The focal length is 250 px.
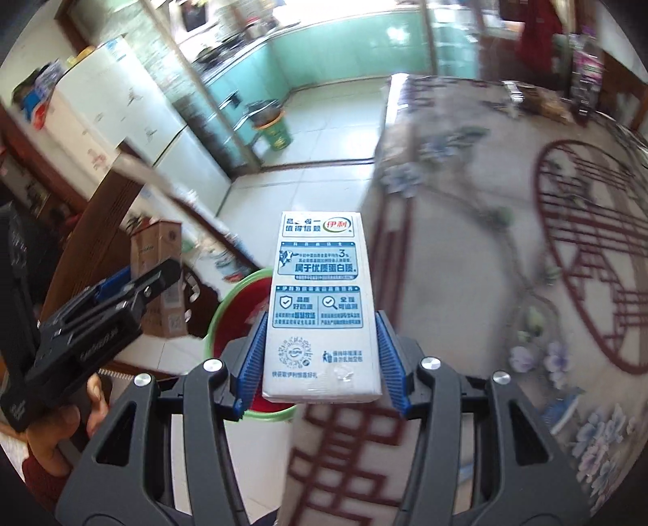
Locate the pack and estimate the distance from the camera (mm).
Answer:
[149,251], 158 mm

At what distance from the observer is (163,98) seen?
1.054 metres

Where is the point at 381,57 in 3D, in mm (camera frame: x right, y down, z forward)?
(574, -1903, 1814)

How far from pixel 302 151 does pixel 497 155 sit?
1.578m

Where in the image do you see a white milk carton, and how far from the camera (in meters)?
(322, 304), 0.118 meters

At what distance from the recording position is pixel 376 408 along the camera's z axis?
20.1cm

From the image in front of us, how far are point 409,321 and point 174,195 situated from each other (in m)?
0.472

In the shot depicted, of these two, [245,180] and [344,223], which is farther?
[245,180]

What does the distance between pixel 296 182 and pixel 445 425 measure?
159.1 cm

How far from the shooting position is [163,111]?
1.077 meters

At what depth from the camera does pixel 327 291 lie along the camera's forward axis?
122mm

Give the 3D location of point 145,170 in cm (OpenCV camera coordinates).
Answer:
(-34.0, -15.9, 37.1)

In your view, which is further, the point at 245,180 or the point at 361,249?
the point at 245,180

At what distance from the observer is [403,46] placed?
5.354 ft

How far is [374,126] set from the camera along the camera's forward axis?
1606 mm

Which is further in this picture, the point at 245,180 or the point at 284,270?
the point at 245,180

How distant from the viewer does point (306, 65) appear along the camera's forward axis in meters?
2.073

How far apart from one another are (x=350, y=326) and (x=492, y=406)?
2.84 inches

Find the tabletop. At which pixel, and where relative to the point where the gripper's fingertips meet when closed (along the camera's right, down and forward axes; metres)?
(466, 263), offset (0.157, -0.026, 0.112)

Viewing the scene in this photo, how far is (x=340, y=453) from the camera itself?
0.610 ft
